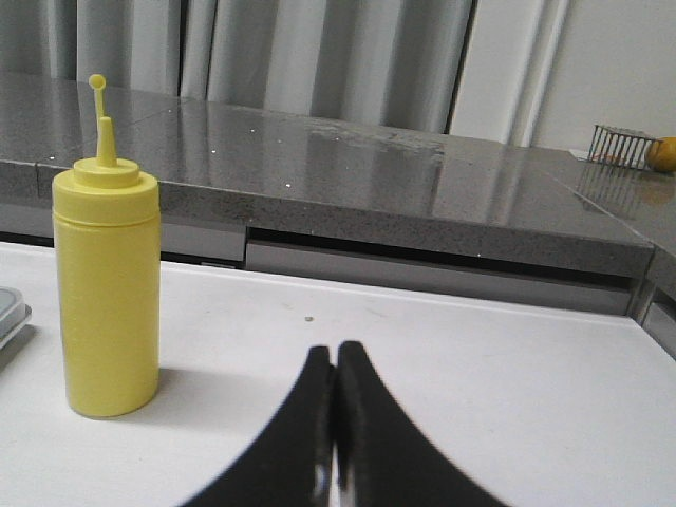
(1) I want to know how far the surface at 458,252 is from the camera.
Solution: 58.2 cm
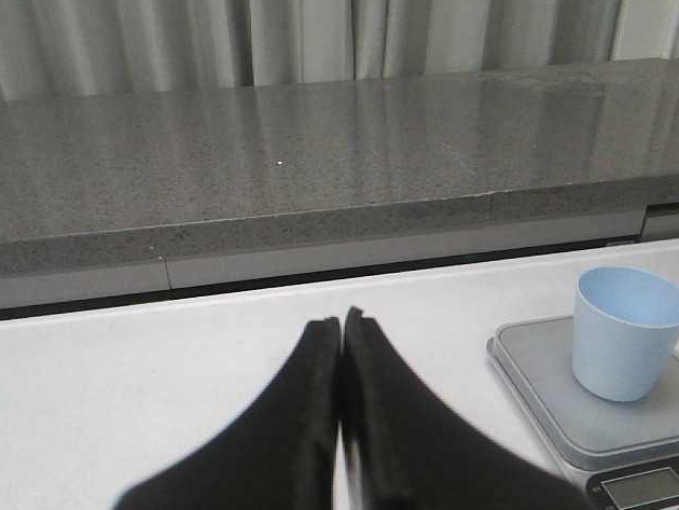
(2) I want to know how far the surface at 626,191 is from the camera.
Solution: 63.5 cm
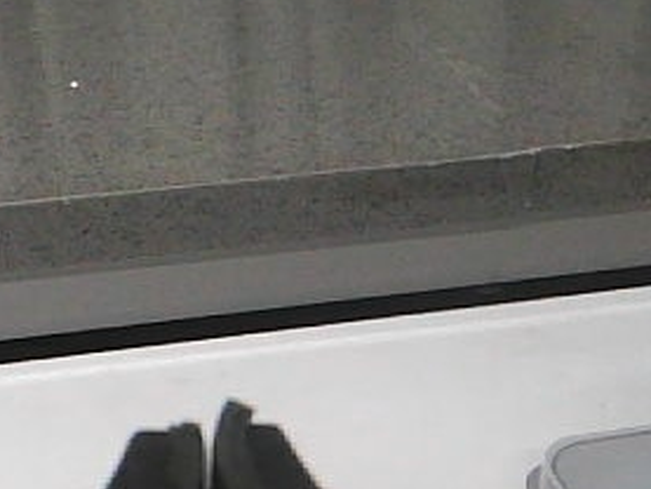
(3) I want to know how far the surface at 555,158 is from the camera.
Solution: 62.5 cm
